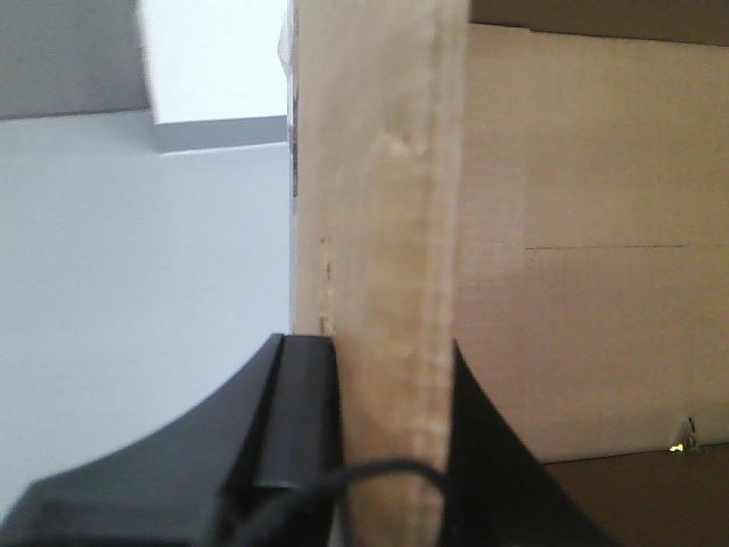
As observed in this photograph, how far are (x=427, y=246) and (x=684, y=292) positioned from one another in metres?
0.365

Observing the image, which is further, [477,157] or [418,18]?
[477,157]

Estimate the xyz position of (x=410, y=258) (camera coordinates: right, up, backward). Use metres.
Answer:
(0.007, -0.001, -0.070)

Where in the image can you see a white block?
(216, 57)

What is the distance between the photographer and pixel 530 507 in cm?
6.5

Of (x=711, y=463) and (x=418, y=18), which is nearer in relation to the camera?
(x=418, y=18)

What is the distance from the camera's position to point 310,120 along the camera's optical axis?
0.168m

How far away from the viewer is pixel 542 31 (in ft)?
1.093

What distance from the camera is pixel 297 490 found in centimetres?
7.0

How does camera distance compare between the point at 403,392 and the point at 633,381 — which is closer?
the point at 403,392

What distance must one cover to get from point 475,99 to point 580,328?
155 mm

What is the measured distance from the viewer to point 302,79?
0.648 feet

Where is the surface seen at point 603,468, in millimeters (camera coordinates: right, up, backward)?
(157, -138, -354)

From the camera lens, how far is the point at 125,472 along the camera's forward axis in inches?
2.46

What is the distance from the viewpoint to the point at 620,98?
1.147 feet

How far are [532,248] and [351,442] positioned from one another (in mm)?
286

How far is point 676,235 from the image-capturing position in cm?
36.6

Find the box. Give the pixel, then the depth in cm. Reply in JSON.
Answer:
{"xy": [382, 171], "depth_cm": 7.8}

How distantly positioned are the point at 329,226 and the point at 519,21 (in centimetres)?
26.0
